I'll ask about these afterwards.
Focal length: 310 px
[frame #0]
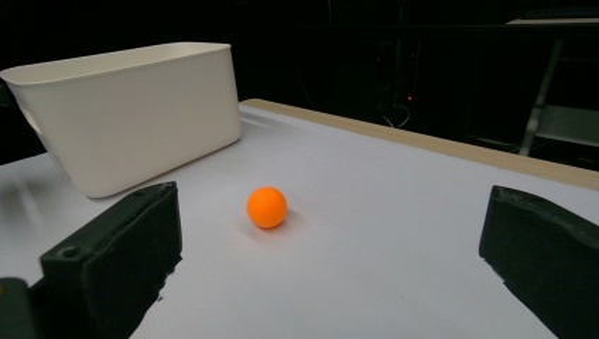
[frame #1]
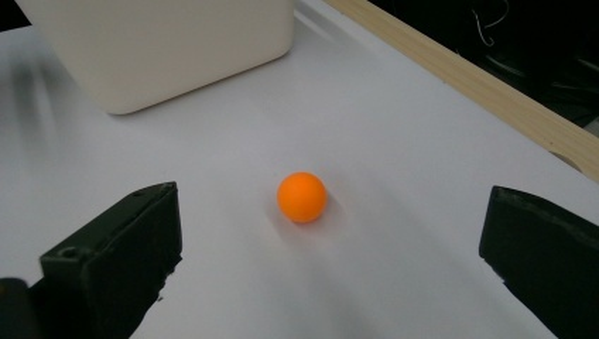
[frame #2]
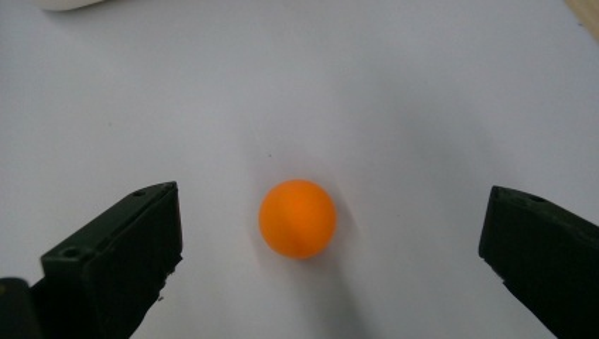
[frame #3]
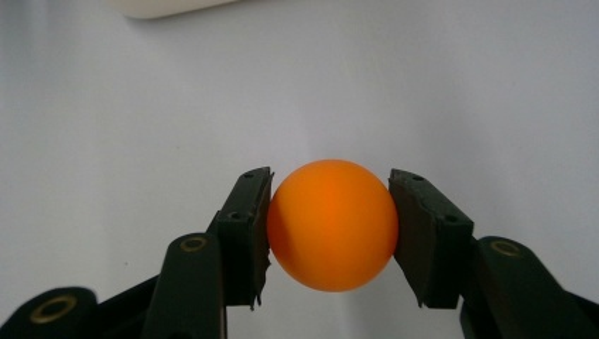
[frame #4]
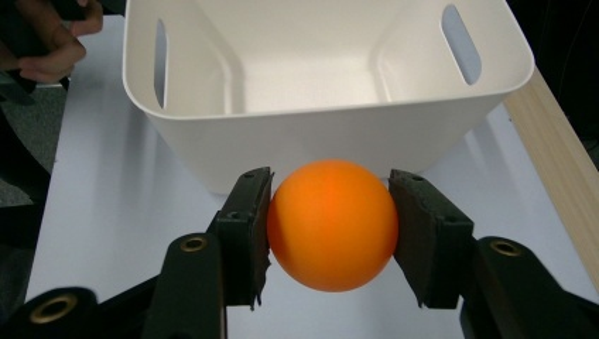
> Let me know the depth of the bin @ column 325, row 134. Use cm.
around 20.7 centimetres
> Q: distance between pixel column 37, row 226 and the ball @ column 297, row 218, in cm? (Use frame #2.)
around 15.3 centimetres
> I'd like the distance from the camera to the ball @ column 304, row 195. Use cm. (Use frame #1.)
around 23.0 centimetres
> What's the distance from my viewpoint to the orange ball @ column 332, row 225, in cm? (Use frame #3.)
around 6.9 centimetres
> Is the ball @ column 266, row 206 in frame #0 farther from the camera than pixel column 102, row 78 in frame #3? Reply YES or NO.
YES
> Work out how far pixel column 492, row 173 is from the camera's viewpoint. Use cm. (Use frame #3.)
around 18.3 centimetres
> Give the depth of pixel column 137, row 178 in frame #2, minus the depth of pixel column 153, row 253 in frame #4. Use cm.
-9.4 centimetres
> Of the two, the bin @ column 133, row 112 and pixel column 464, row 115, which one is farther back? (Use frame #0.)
pixel column 464, row 115
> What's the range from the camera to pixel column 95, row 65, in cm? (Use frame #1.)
around 27.2 centimetres
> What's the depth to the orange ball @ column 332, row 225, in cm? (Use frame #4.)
around 6.8 centimetres
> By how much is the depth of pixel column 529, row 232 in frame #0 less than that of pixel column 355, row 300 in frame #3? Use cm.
9.9 centimetres
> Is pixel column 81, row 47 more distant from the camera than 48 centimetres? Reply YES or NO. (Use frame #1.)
NO
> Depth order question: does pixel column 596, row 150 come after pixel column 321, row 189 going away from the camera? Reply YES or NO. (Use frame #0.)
YES
